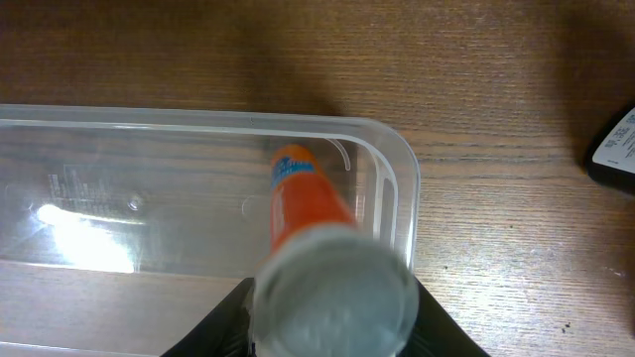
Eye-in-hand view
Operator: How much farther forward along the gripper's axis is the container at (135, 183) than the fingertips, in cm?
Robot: About 12.1cm, forward only.
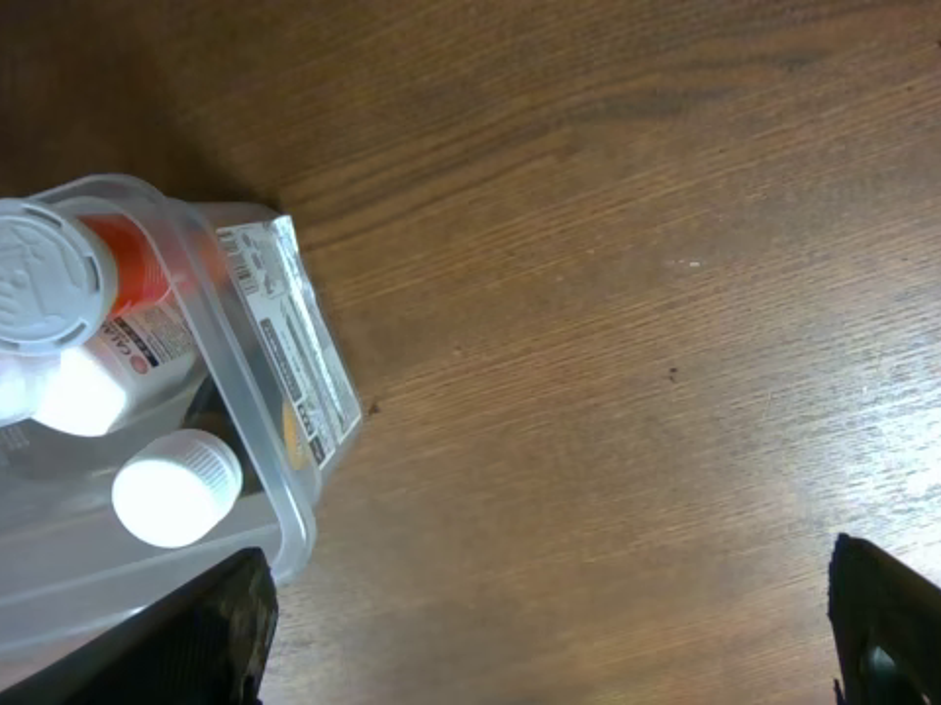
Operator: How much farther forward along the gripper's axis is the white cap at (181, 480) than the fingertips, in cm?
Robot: About 7.3cm, forward only.
